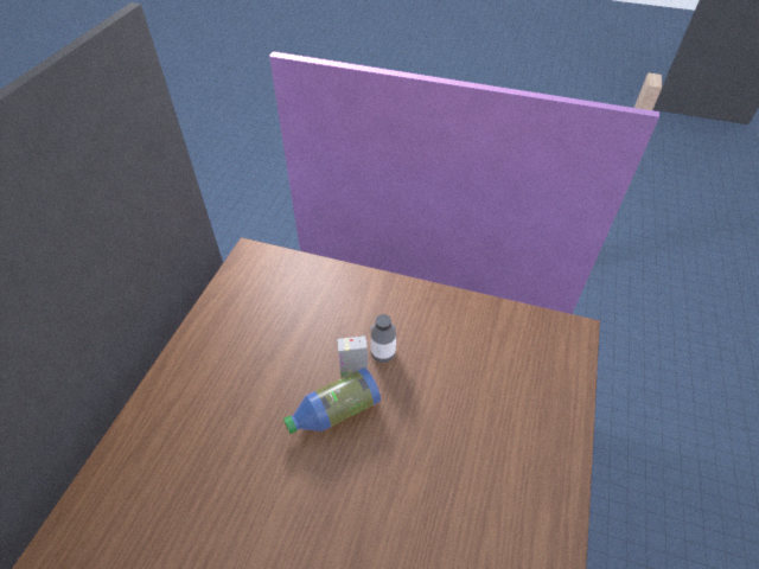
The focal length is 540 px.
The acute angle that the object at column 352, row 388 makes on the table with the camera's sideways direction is 30 degrees.
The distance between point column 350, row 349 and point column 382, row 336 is 2.9 in.
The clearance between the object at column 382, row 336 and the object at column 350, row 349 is 0.8 in.
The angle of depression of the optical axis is 49 degrees.
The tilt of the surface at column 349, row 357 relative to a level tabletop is 90 degrees.
